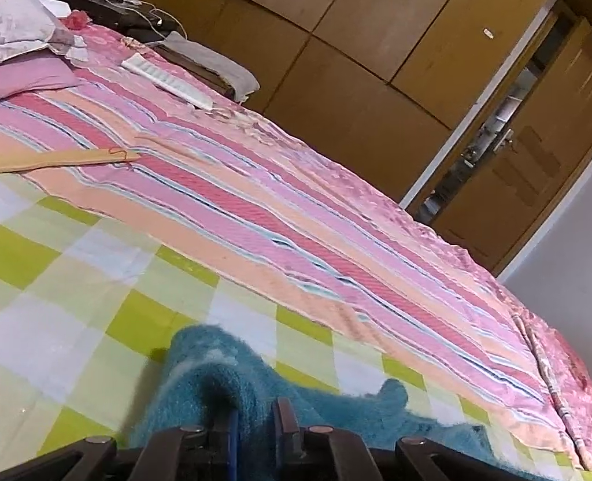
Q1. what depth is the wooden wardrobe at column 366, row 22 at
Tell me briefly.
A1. Around 70.7 inches.

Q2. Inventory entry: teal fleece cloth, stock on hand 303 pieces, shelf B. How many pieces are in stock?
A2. There are 303 pieces in stock.

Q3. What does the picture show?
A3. A teal fuzzy cloth lies in front of a black gripper on a bed with checked and striped fabrics, with brown panels and a partly open door behind.

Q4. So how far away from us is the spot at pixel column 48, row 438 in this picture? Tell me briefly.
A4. Looks like 5.9 inches.

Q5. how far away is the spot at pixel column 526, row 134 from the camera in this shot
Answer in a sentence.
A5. That's 93.0 inches.

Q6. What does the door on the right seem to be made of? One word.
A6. Wood

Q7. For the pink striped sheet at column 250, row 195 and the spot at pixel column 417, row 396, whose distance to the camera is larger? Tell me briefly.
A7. Looks like the pink striped sheet at column 250, row 195.

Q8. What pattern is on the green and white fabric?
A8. It has a checked pattern of green and pale squares.

